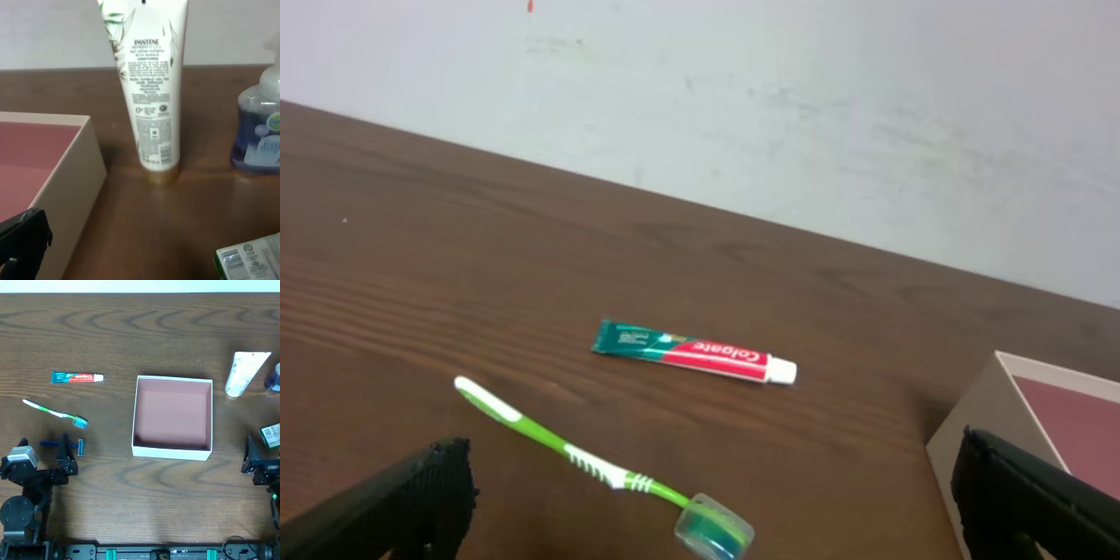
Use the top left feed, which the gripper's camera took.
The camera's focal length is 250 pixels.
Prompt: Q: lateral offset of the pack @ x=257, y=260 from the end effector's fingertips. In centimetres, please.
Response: 7.6 to the right

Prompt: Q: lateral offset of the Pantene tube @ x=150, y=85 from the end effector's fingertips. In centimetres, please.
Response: 1.5 to the left

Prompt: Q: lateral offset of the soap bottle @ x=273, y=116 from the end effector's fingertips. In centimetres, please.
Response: 10.9 to the right

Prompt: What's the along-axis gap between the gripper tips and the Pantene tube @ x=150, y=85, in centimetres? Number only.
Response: 16.4

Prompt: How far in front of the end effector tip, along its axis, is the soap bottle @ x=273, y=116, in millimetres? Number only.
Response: 172

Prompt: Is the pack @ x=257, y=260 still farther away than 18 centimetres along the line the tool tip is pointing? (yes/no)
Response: no

